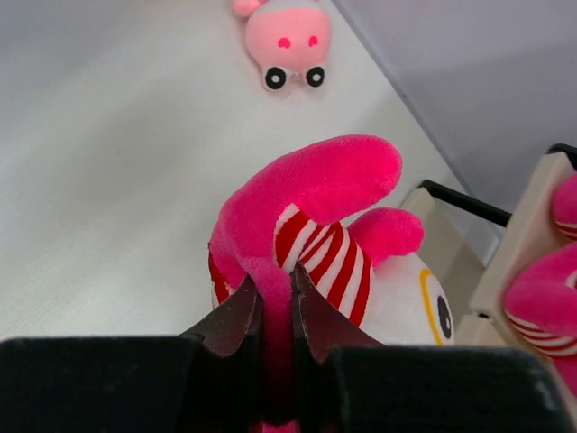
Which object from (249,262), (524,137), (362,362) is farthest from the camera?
(524,137)

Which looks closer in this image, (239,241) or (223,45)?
(239,241)

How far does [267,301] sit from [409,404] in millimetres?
72

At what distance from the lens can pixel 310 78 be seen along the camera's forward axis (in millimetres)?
498

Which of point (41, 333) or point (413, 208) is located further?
point (413, 208)

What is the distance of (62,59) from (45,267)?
23.1 cm

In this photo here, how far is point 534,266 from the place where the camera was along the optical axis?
0.313 m

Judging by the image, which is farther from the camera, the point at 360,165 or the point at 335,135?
the point at 335,135

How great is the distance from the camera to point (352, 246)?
0.578ft

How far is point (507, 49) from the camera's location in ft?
1.628

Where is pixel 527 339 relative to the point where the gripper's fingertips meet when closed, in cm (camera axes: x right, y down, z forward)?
(21.0, 8.3, 15.2)

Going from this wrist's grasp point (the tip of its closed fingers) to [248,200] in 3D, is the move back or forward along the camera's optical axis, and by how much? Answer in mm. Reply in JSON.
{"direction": "back", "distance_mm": 20}

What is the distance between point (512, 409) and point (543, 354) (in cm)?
35.4

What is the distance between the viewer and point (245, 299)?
3.88 inches

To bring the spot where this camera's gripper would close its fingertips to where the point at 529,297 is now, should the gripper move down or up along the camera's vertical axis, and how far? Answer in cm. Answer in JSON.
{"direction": "down", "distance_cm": 4.3}

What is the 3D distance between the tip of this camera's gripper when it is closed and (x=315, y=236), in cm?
2.0

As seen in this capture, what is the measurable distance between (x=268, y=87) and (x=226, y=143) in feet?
0.359

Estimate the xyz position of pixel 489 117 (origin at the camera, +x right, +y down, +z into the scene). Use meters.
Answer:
(0.335, -0.169, 0.581)

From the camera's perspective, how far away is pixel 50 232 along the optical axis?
1.204 feet

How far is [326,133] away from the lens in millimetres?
544

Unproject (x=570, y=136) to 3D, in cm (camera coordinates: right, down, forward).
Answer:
(42.3, -12.4, 52.3)

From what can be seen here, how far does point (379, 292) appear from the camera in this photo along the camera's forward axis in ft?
0.575

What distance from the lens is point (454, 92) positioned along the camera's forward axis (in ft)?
1.933

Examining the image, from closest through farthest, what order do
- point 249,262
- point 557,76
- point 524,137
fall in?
point 249,262
point 557,76
point 524,137

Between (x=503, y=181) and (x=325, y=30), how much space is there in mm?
432

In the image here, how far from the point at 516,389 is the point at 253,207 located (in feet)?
0.340

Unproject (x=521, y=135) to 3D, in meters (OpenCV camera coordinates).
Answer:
(0.379, -0.136, 0.567)
